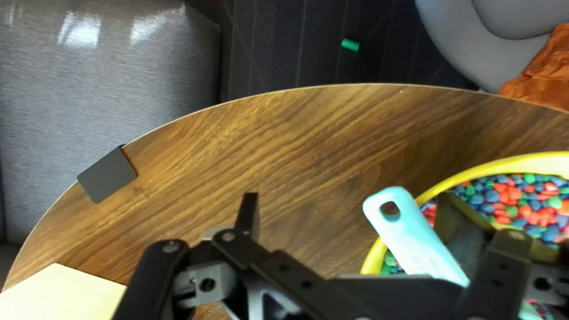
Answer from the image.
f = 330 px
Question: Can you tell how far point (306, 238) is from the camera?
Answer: Close to 24.0 centimetres.

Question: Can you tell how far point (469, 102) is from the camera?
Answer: Close to 19.8 centimetres.

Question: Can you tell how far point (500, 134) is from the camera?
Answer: Close to 19.9 centimetres.

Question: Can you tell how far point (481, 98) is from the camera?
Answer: Close to 19.6 centimetres.

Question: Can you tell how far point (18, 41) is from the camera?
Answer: Close to 93.3 centimetres.

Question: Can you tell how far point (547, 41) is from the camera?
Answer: Close to 72.2 centimetres.

